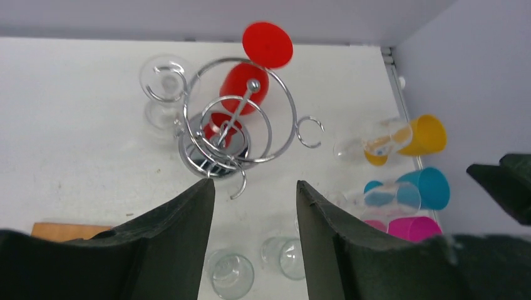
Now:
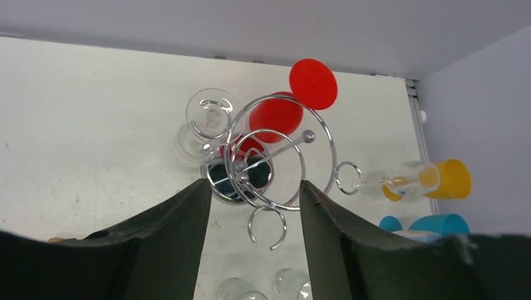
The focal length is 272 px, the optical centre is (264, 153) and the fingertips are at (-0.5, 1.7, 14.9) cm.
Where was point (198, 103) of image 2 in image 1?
[151, 71]
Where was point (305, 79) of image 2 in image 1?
[258, 41]
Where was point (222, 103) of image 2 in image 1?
[176, 68]
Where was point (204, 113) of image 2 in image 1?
[159, 80]
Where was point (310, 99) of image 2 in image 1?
[264, 59]
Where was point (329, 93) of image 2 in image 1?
[284, 52]
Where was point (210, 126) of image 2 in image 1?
[168, 92]
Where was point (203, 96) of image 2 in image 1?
[155, 63]
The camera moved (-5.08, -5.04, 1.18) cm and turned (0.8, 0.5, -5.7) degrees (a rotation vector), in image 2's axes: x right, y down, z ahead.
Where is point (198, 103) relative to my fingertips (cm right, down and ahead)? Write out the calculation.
In image 1: (151, 71)
Lens distortion: small
With the camera's turn undone = (151, 71) rotated by (-0.8, -0.5, 5.7) degrees = (157, 64)
Disparity in x = 157 - 198 = -41 px
Pixels from centre = 157 - 264 = -107 px
Depth = (focal length × move right - pixels from centre × move ahead) / disparity = (272 × (-5.08) - (-107) × 1.18) / (-41) = (-1381.76 - (-126.26)) / (-41) = -1255.5 / (-41) = 30.6 cm
Right of the camera = (x - centre x) × depth / focal length = (198 - 264) × 30.6 / 272 = -7.4 cm
Down from the camera = (y - centre y) × depth / focal length = (103 - 153) × 30.6 / 272 = -5.6 cm
From the fingertips = (right, down, depth) - fingertips = (-7.4, -5.6, 30.6) - (-0.5, 1.7, 14.9) = (-6.9, -7.3, 15.7) cm
Between the fingers? no
